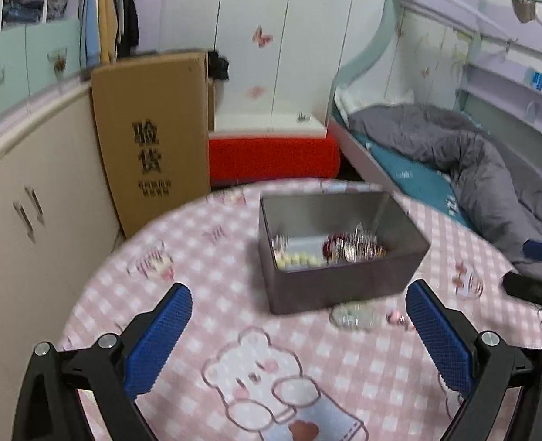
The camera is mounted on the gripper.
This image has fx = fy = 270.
Q: Which of the spot at (482,107) and the spot at (282,225) is at the greater distance from the camera? Tell me briefly.
A: It's the spot at (482,107).
Q: Could you estimate how far the spot at (455,301) is from the camera? No need to be exact. Tell me briefly.
A: The camera is 236 mm from the spot at (455,301).
Q: If you measured from the camera, how much farther would the spot at (253,143) be than the spot at (239,354)? No need to be exact. Tell me briefly.
A: The spot at (253,143) is 1181 mm farther back.
Q: Can you measure the spot at (252,330) to the spot at (482,107)? No need to be exact. Tell me briefly.
A: Best guess: 2275 mm.
Q: Check whether the distance from the camera to the spot at (264,163) exceeds 600 mm. (Y/N)
A: Y.
Q: distance from camera to the spot at (252,330)? No need to be exact. Tell me briefly.
A: Its depth is about 218 mm.
